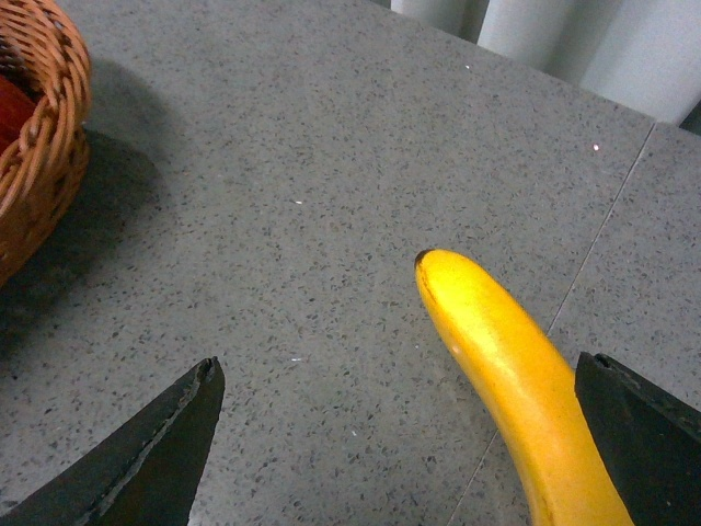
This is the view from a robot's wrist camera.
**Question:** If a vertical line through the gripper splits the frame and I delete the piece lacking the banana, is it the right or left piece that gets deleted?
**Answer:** left

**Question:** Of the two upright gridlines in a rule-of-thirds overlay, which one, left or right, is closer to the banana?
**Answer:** right

